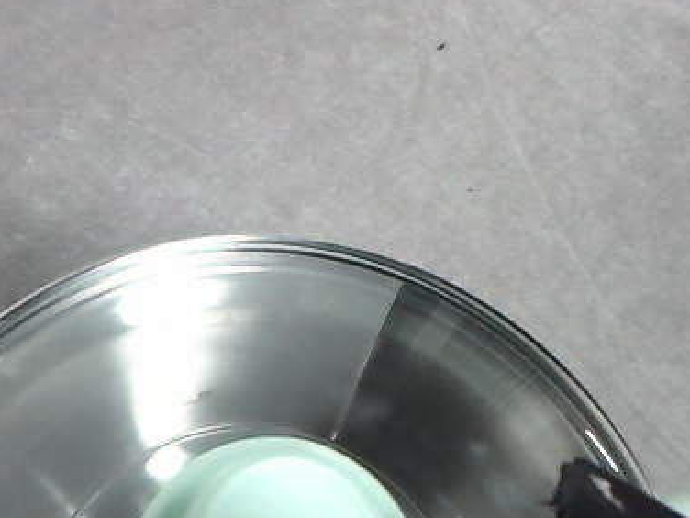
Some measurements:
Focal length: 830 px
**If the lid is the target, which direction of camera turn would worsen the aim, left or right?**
Right

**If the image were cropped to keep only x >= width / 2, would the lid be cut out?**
Yes

